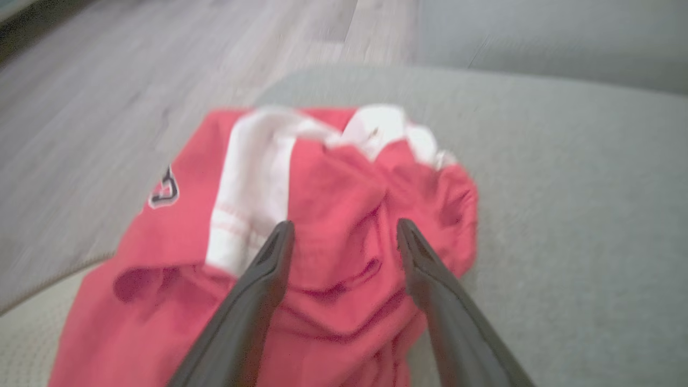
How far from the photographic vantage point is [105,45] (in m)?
1.15

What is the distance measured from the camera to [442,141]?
19.7 cm

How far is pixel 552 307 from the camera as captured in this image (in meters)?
0.13

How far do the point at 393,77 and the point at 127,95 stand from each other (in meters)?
1.10

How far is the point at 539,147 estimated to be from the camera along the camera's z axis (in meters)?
0.19

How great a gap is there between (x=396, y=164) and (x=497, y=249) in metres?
0.08

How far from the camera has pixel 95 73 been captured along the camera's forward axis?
1.02 meters

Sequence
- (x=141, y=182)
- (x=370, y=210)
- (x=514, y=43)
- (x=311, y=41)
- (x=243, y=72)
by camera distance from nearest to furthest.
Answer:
(x=370, y=210) → (x=514, y=43) → (x=141, y=182) → (x=243, y=72) → (x=311, y=41)

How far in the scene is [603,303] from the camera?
126 mm

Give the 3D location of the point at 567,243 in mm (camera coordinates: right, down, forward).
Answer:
(127, 22, 145)

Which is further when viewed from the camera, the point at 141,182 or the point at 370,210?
the point at 141,182

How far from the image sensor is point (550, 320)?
12.4 cm

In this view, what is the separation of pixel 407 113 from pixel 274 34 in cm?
114.4

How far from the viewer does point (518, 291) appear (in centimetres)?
13.3

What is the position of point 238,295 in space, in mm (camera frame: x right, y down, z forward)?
(-29, 25, 71)

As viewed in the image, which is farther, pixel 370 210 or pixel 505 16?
pixel 505 16

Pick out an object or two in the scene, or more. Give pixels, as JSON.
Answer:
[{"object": "garment", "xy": [332, 177]}]

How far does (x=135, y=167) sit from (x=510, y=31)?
92.4 cm
